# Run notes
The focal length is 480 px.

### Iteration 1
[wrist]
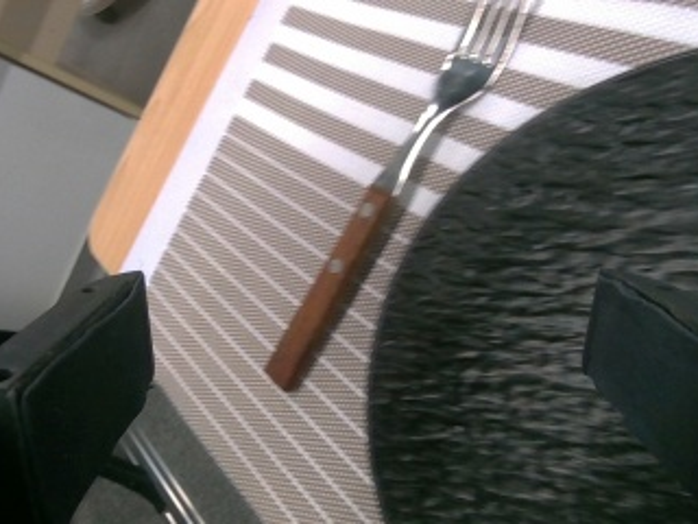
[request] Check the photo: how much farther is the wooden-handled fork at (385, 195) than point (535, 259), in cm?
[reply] The distance from the camera to the wooden-handled fork at (385, 195) exceeds that to point (535, 259) by 3.9 cm.
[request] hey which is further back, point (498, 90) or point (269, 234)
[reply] Ranking point (498, 90) and point (269, 234) by depth, the farther comes out as point (269, 234).
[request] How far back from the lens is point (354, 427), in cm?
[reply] In this image, the depth of point (354, 427) is roughly 19.8 cm.

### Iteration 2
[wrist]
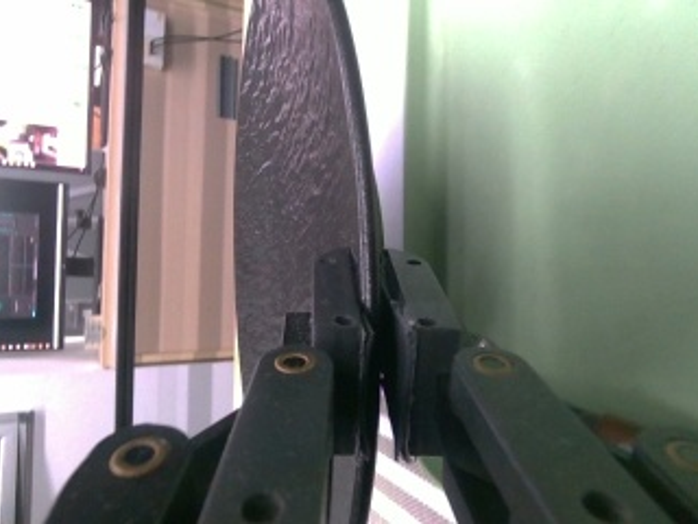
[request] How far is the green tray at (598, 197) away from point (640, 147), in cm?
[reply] The distance separating the green tray at (598, 197) and point (640, 147) is roughly 1.9 cm.
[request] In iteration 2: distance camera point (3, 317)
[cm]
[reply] The distance from the camera to point (3, 317) is 157.5 cm.
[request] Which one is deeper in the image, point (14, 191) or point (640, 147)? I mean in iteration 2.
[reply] Of the two, point (640, 147) and point (14, 191), the farther is point (14, 191).
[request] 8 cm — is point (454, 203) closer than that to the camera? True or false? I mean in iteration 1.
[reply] false
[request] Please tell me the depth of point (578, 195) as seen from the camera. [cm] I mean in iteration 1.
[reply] The depth of point (578, 195) is 15.5 cm.
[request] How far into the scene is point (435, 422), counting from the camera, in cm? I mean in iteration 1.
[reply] The camera sees point (435, 422) at a depth of 15.9 cm.
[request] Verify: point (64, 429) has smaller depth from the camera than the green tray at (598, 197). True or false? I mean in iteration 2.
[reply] false
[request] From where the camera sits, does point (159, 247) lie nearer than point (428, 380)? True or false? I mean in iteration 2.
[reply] false
